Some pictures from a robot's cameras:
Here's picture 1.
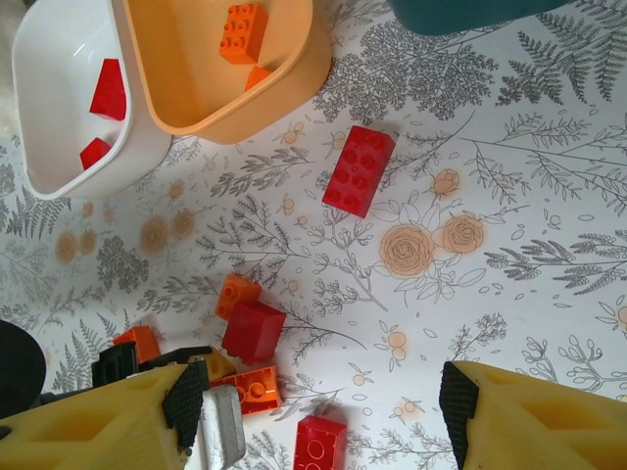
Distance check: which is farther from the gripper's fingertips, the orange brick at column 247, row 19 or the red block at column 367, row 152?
The orange brick

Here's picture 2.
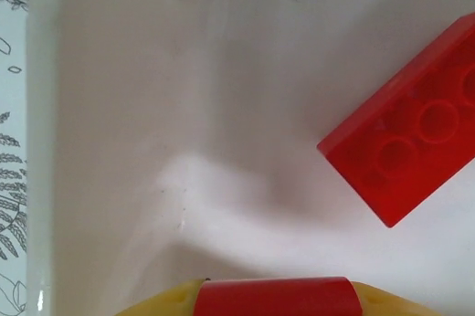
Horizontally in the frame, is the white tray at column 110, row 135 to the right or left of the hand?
Left

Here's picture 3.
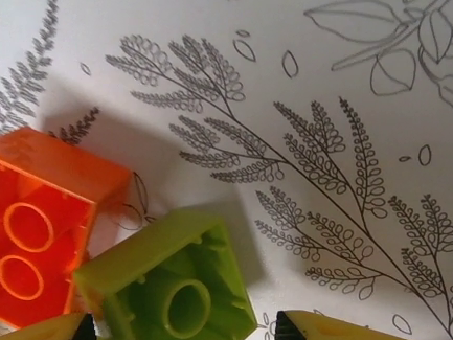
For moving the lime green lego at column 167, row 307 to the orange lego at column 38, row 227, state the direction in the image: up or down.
Up

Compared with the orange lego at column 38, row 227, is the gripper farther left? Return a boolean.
False

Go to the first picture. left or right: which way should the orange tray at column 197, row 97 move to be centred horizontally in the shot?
Right

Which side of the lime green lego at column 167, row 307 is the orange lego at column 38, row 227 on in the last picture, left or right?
Left

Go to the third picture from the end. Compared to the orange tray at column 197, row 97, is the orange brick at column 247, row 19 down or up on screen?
Up

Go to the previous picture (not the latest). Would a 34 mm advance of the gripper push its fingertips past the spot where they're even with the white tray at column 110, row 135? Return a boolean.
False

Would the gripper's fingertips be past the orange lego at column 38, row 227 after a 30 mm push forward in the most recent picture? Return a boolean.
True

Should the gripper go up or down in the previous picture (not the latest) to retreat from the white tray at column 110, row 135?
Down

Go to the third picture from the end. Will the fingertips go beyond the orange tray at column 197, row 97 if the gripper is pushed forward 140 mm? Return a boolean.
False

